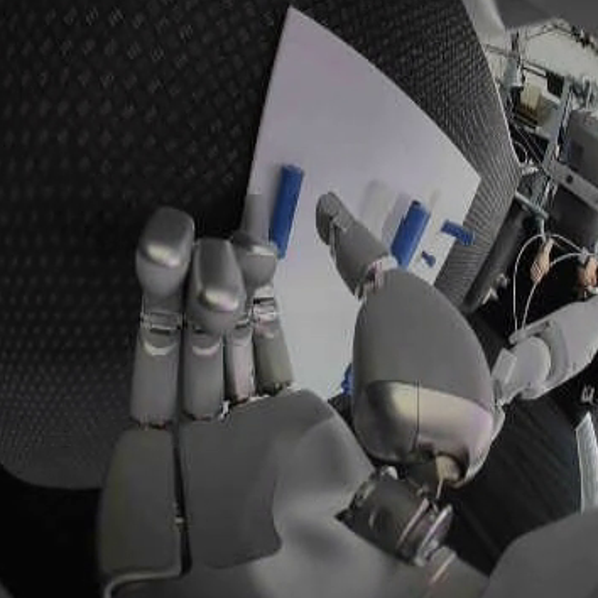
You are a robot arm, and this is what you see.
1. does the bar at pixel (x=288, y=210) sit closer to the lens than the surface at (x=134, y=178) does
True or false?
False.
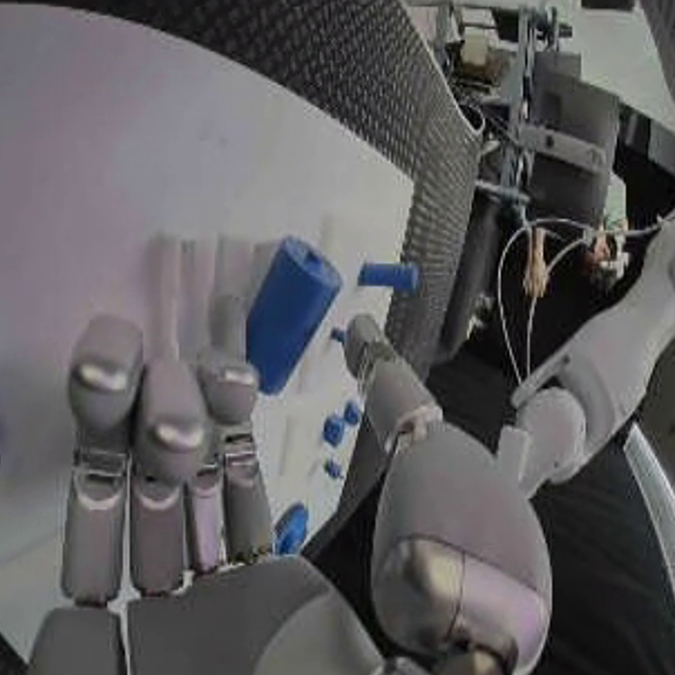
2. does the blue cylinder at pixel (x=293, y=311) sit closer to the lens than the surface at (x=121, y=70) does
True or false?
False.
